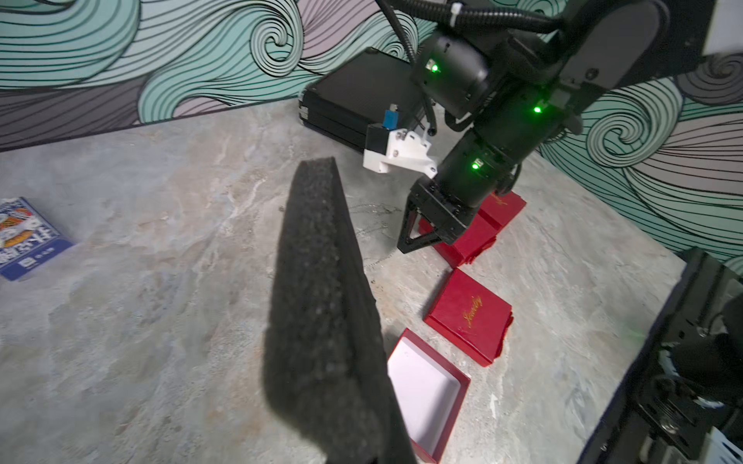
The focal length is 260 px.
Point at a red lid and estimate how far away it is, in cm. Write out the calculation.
Pixel: (470, 316)
Endpoints: (454, 344), (491, 292)
Apparent size = √((491 − 454)² + (344 − 292)²) = 64 px
Real size ≈ 8.4 cm
Distance = focal length × real size ÷ apparent size = 260 × 8.4 ÷ 64 = 34.1 cm
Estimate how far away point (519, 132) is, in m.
0.21
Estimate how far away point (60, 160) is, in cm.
37.8
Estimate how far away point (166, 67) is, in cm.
44.6
